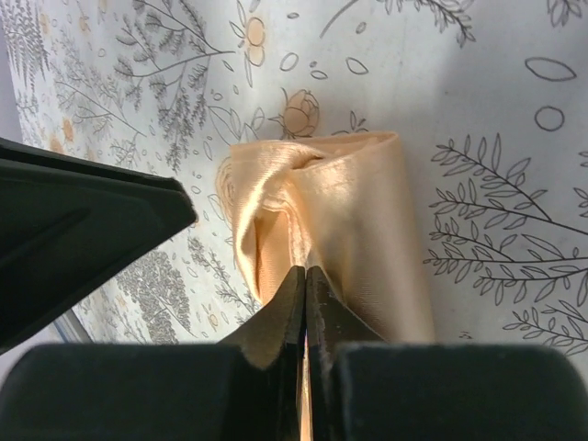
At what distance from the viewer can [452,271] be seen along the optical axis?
0.12 m

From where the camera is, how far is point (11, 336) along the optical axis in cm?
12.8

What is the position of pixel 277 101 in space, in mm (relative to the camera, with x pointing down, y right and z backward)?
(-46, -6, -156)

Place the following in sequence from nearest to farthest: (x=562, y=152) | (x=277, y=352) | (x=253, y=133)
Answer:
(x=277, y=352) < (x=562, y=152) < (x=253, y=133)

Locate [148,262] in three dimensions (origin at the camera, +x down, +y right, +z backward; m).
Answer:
(0.031, -0.106, -0.294)

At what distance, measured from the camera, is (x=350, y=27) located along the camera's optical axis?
0.12 metres

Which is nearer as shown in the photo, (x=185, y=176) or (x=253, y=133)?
(x=253, y=133)

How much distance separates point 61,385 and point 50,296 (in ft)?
0.40

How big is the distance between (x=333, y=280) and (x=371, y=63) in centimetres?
6.9

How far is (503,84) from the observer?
0.322 ft

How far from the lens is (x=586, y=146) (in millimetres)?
89

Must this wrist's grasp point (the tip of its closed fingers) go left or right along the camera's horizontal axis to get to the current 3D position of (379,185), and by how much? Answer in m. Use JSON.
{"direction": "right", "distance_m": 0.020}

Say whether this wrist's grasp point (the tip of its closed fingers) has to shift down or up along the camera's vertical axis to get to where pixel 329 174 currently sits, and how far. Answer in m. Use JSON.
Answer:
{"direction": "up", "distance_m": 0.034}

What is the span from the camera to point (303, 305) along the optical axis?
4.12 inches

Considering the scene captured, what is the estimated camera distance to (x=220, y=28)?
16.9 centimetres

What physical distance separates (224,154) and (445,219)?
0.364 feet

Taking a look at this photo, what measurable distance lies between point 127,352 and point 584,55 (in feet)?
0.34

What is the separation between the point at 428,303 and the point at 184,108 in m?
0.15

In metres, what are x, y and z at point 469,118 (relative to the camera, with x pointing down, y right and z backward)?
(-0.028, 0.048, -0.106)

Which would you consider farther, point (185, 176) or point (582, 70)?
point (185, 176)

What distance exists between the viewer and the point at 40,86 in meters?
0.36

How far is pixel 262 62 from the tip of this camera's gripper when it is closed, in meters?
0.08

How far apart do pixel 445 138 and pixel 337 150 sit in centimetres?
3.2

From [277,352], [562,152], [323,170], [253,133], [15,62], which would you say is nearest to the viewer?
[277,352]

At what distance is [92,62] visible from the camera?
10.66 inches

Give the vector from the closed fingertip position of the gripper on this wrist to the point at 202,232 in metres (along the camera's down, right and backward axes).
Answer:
(-0.013, -0.056, -0.076)
